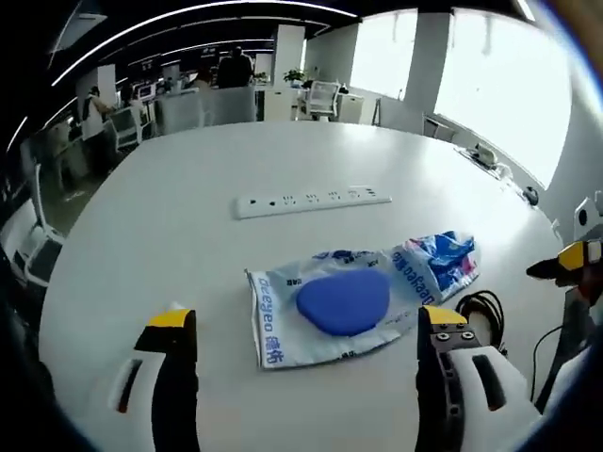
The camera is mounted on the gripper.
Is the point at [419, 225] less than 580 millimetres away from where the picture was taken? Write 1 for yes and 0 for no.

1

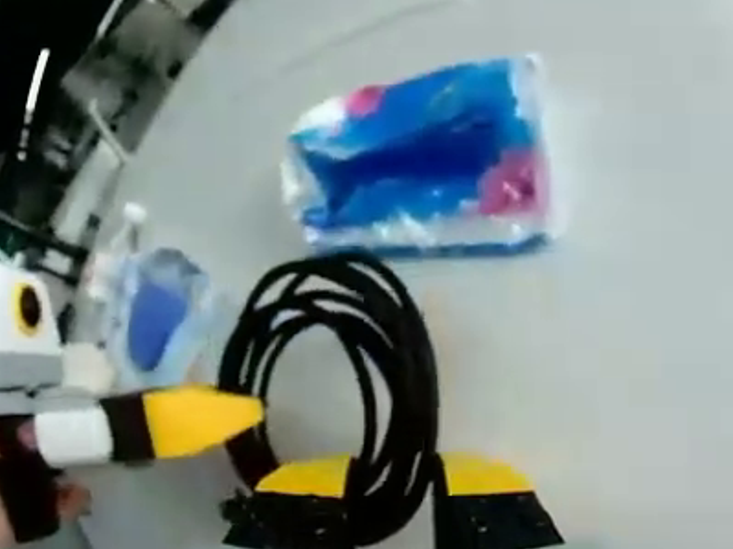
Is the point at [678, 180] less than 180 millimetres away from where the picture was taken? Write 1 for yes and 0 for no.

1

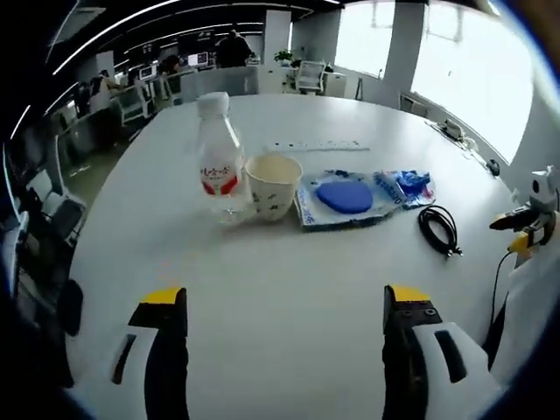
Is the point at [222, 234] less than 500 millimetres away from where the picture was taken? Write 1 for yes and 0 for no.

1

